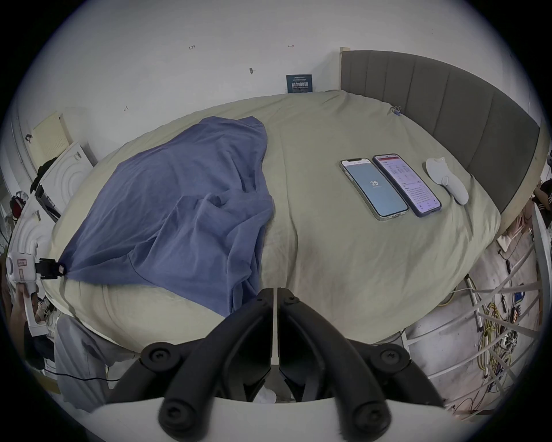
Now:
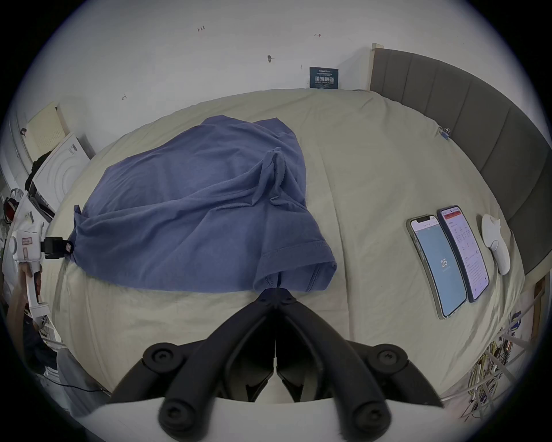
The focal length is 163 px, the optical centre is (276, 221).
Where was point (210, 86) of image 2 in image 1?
[202, 97]
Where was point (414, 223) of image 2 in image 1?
[344, 161]
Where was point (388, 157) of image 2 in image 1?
[332, 130]
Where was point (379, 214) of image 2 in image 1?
[315, 158]
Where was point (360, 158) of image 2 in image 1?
[308, 133]
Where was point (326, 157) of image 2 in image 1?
[283, 135]
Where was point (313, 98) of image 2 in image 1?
[285, 100]
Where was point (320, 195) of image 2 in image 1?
[274, 153]
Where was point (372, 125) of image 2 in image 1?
[326, 113]
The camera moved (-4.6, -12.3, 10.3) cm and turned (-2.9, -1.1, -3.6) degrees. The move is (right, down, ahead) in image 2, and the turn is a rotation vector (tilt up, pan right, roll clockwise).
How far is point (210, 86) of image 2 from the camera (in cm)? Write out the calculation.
In image 1: (202, 97)
Lens distortion: too large to triangulate
Estimated depth ≈ 67.8 cm
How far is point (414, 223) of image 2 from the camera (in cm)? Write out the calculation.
In image 1: (344, 161)
Lens distortion: too large to triangulate
Estimated depth ≈ 17.3 cm
